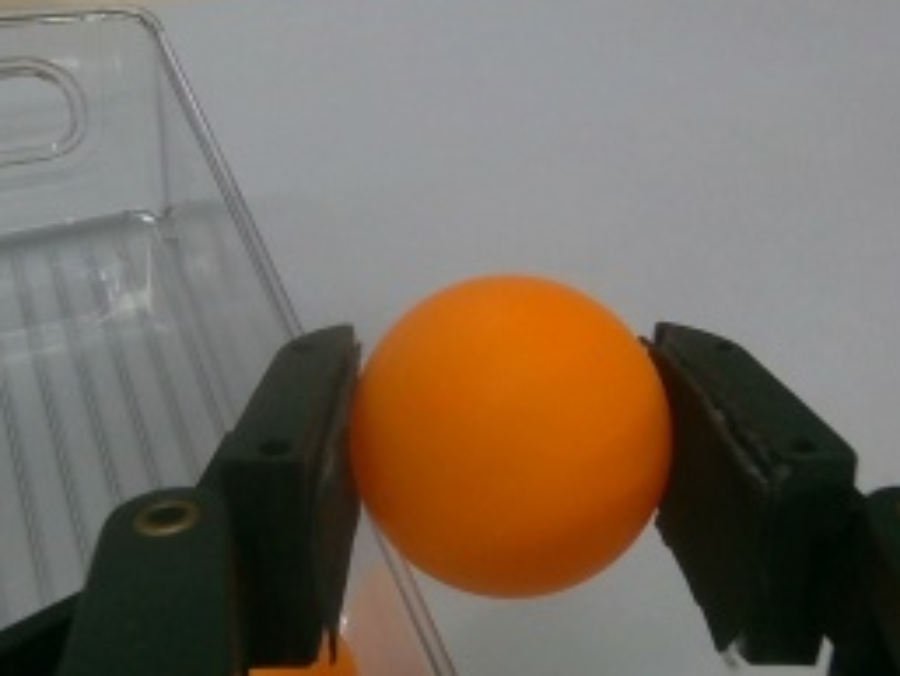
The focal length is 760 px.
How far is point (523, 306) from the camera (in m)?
0.081
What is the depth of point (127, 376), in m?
0.217
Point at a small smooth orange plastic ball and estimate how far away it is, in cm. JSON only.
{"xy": [509, 429], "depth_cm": 7.6}
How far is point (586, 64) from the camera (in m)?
0.355
